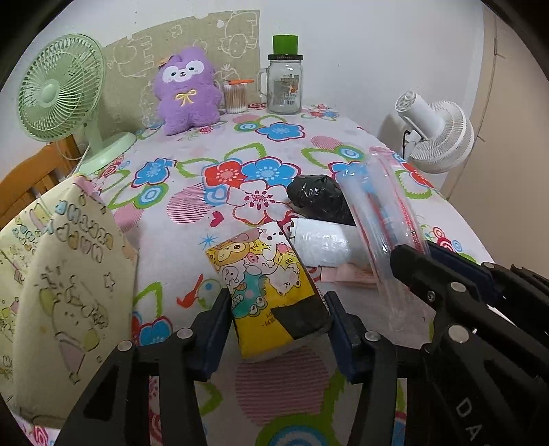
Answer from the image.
farther from viewpoint the surface at (153, 143) vs the surface at (392, 76): The surface at (392, 76)
depth at the surface at (113, 184): 25cm
the surface at (256, 192) depth estimate: 22cm
proximity winner the surface at (310, 407) vs the surface at (329, 353): The surface at (310, 407)
the surface at (198, 178) camera distance: 24cm
